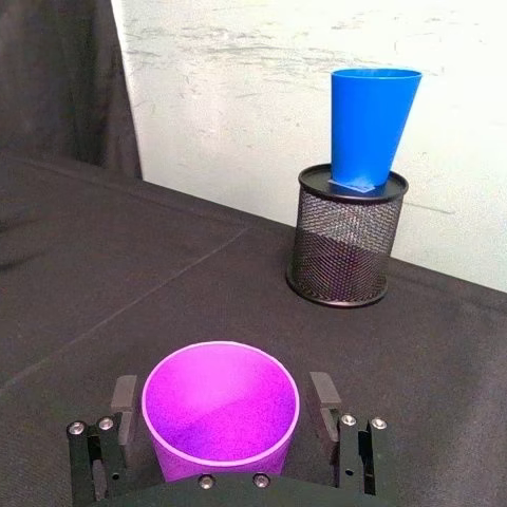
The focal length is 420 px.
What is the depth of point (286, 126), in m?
0.741
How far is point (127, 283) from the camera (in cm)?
39.1
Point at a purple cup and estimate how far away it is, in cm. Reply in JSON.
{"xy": [220, 401], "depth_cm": 20.7}
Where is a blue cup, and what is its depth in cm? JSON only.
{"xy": [373, 99], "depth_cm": 28.8}
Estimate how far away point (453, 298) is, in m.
0.352
